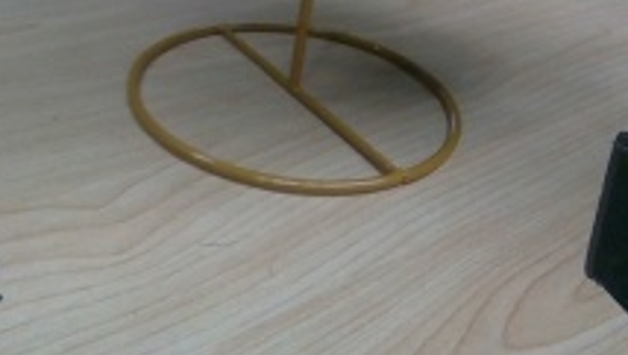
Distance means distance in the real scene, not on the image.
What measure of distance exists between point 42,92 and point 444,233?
189 millimetres

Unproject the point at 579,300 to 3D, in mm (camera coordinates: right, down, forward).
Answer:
(88, 41, 231)

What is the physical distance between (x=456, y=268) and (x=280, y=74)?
0.464ft

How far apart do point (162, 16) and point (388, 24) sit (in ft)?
0.471

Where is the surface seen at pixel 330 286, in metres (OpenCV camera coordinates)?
(0.005, 0.036, 0.216)

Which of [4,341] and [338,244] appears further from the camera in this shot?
[338,244]

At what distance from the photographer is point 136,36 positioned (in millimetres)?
345

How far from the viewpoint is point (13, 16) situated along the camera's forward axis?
345mm

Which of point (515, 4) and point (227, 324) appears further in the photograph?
point (515, 4)

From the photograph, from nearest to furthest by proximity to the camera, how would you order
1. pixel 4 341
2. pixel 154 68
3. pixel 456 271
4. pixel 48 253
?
pixel 4 341
pixel 48 253
pixel 456 271
pixel 154 68

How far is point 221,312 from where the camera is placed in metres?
0.198

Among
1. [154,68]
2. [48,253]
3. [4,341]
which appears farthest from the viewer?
[154,68]

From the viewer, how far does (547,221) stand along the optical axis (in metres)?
0.265

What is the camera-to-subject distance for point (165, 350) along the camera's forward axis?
0.601ft

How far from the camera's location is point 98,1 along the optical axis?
0.377m

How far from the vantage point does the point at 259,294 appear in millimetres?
207

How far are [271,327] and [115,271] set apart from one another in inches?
2.11

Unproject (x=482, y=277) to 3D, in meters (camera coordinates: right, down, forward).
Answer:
(0.057, 0.034, 0.232)

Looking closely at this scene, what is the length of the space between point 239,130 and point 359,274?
0.093 metres

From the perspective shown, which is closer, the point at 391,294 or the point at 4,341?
the point at 4,341

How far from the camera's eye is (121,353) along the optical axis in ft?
0.587

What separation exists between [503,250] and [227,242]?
0.101 meters

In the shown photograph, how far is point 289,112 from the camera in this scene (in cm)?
30.1
